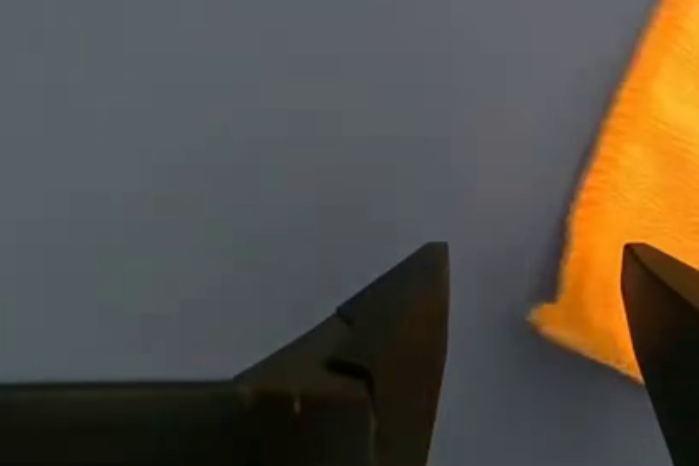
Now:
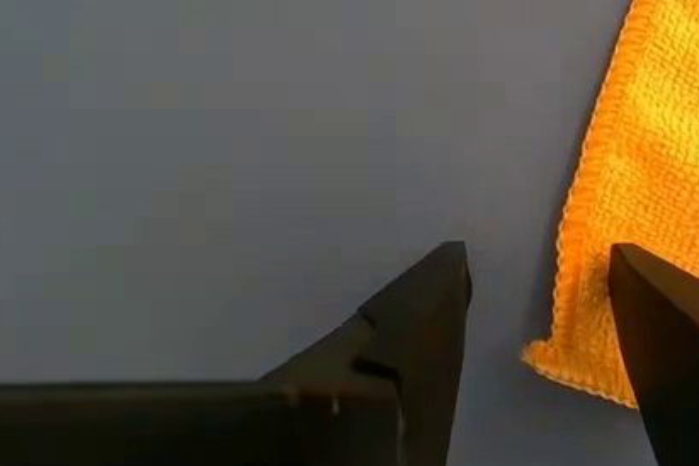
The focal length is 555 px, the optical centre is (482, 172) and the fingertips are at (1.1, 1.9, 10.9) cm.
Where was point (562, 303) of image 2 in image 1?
[569, 272]
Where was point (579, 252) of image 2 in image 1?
[589, 230]
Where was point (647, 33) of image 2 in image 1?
[671, 32]
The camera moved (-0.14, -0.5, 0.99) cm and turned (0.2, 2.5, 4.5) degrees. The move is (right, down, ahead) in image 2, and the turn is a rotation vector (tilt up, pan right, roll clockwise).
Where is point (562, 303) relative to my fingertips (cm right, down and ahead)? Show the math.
Same point in image 1: (569, 272)
Lens distortion: small
Corrected for the turn = (569, 272) rotated by (-0.2, -2.5, -4.5) degrees = (552, 267)
Parallax in y = 267 − 303 = -36 px
Pixels from centre = 267 − 172 = 95 px
Depth = (focal length × move down − pixels from centre × move ahead) / parallax = (555 × (-0.5) − 95 × 0.99) / (-36) = (-277.5 − 94.05) / (-36) = -371.55 / (-36) = 10.3 cm
Right of the camera = (x − centre x) × depth / focal length = (562 − 482) × 10.3 / 555 = 1.5 cm
Down from the camera = (y − centre y) × depth / focal length = (303 − 172) × 10.3 / 555 = 2.4 cm
Offset = (right, down, depth) − fingertips = (1.5, 2.4, 10.3) − (1.1, 1.9, 10.9) = (0.4, 0.5, -0.6) cm
Is that point where the fingertips would close? yes
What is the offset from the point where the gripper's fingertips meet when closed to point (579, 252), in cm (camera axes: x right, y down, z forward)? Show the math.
Same point in image 1: (589, 230)
Lens distortion: small
Corrected for the turn = (589, 230) rotated by (-0.2, -2.5, -4.5) degrees = (568, 224)
Parallax in y = 224 − 252 = -28 px
Pixels from centre = 224 − 172 = 52 px
Depth = (focal length × move down − pixels from centre × move ahead) / parallax = (555 × (-0.5) − 52 × 0.99) / (-28) = (-277.5 − 51.48) / (-28) = -328.98 / (-28) = 11.7 cm
Right of the camera = (x − centre x) × depth / focal length = (579 − 482) × 11.7 / 555 = 2.0 cm
Down from the camera = (y − centre y) × depth / focal length = (252 − 172) × 11.7 / 555 = 1.7 cm
Offset = (right, down, depth) − fingertips = (2.0, 1.7, 11.7) − (1.1, 1.9, 10.9) = (0.9, -0.2, 0.8) cm
Is that point where the fingertips would close? maybe
